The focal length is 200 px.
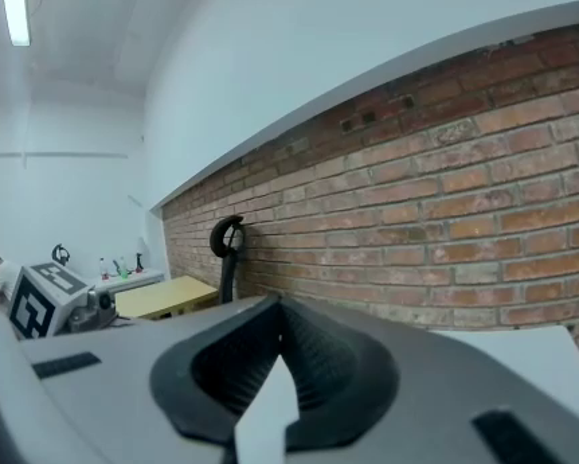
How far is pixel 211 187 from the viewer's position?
3.755 feet

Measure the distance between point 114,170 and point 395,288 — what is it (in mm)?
2535

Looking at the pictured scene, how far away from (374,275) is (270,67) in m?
0.732

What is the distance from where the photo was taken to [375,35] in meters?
0.313

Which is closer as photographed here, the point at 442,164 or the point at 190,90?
the point at 442,164

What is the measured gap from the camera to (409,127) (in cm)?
43.7

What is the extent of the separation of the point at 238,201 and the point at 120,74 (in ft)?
7.854

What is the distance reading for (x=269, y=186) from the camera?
0.818 m

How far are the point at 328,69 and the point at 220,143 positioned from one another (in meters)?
0.535

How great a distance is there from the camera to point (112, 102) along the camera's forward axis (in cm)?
157.3

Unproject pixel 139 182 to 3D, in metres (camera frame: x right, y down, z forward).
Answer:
(-1.656, -0.497, 1.881)

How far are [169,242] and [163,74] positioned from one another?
1.618 m

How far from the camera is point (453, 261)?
0.428 metres

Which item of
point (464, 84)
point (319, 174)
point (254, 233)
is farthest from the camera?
point (254, 233)

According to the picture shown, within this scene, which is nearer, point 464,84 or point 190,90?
point 464,84

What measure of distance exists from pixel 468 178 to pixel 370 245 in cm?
31.4

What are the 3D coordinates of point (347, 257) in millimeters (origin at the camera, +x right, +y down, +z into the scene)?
(181, 83, 633)

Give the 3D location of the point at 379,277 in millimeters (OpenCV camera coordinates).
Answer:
(262, 139, 570)

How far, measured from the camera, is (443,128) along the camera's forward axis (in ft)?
1.255

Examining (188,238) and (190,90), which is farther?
(188,238)

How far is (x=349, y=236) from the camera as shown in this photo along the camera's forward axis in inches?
24.26

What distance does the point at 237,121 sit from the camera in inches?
26.81

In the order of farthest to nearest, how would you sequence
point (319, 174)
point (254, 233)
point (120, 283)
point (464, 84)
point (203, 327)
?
point (120, 283) > point (254, 233) > point (319, 174) > point (464, 84) > point (203, 327)
